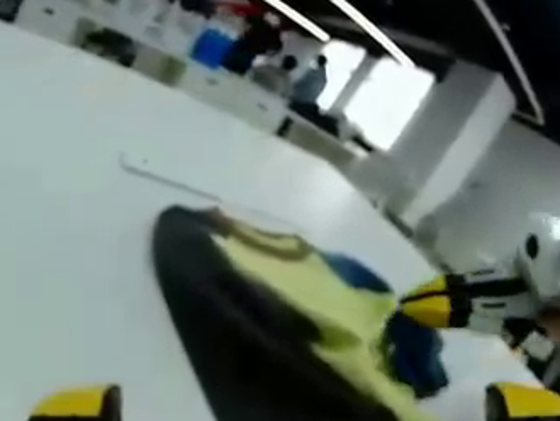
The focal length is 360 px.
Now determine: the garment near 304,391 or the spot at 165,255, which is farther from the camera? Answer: The spot at 165,255, I'd say.
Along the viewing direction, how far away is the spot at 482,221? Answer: It's roughly 4.14 metres from the lens.
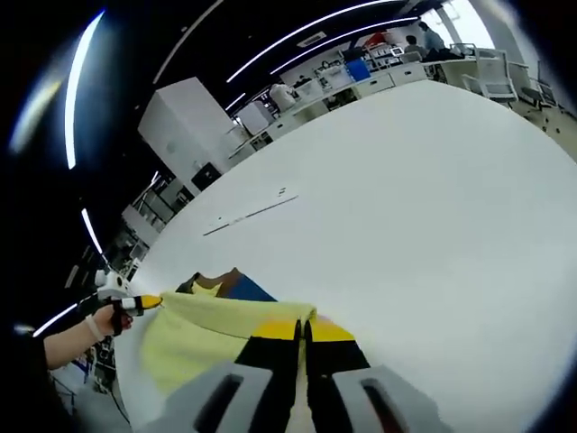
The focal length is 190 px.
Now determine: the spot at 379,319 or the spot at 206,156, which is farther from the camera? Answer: The spot at 206,156, I'd say.
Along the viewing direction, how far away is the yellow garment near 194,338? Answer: It's roughly 0.18 metres from the lens.
